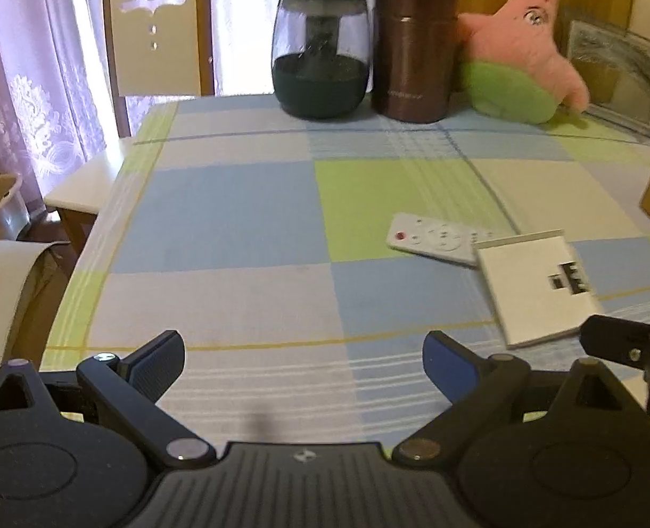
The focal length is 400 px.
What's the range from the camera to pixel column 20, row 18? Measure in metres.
0.892 m

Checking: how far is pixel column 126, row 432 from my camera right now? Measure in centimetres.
6.6 cm

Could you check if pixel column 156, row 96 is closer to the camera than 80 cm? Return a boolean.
False

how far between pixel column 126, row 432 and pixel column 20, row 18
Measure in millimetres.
1596 mm

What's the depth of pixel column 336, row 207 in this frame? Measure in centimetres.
34.7 cm

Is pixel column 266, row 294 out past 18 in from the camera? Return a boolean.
False

